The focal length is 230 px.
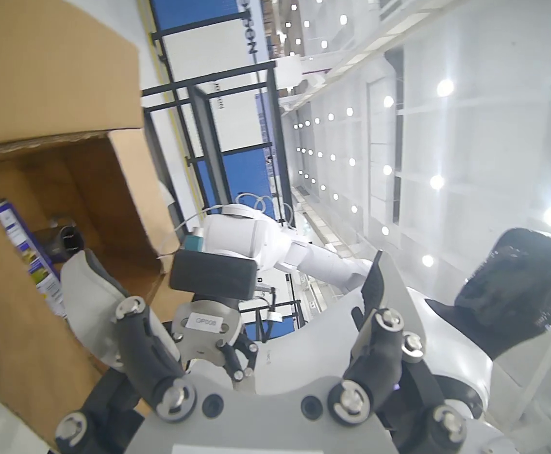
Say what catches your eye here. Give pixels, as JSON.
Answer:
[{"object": "purple label", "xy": [11, 234]}]

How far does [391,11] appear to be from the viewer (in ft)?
13.902

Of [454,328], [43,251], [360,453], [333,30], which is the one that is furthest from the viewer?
[333,30]

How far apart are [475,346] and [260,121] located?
3.019 meters

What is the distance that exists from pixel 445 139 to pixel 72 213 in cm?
529.1

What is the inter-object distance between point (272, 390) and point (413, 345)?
0.487 m

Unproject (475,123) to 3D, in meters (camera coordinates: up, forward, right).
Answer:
(1.736, 3.940, 3.351)

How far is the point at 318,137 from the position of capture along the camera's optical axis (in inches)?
269.38

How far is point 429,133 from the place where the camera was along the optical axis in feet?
14.699

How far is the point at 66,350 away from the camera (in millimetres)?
166

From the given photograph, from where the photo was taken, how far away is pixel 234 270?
0.174 metres

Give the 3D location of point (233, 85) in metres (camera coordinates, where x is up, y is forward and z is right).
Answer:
(1.677, 2.799, -0.501)

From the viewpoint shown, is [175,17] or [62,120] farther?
[175,17]

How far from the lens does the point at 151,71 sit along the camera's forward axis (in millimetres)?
2384

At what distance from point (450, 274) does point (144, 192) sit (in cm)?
574.5

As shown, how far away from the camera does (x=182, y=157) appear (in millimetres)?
3011

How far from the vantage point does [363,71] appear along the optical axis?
17.777 ft

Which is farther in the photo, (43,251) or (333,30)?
(333,30)
